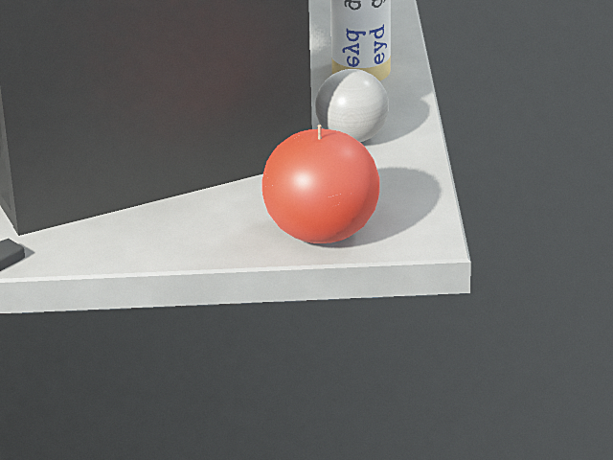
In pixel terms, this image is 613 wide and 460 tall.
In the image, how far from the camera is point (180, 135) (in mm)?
1410

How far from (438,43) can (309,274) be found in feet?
5.603

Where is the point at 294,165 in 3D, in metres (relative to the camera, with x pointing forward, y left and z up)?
(1.333, 0.008, 0.045)

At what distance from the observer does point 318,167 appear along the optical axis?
1.328 metres

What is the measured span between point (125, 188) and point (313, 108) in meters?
0.202

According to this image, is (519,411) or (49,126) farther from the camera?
(519,411)

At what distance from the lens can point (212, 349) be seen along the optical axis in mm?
2340

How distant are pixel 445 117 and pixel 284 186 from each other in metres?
1.504

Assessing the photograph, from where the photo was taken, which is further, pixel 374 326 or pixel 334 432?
pixel 374 326

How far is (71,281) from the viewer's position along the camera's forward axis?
4.419 feet

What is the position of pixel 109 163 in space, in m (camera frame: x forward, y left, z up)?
(1.396, 0.142, 0.048)

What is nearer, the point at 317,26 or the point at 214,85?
the point at 214,85

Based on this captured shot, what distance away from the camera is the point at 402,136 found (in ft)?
4.928

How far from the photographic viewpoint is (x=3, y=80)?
4.353ft

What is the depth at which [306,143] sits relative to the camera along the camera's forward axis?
4.407 feet

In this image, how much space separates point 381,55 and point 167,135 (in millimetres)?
242

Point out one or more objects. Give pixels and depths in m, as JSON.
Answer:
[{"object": "ball", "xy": [352, 103], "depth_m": 1.458}]

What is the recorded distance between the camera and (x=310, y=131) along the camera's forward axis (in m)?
1.359
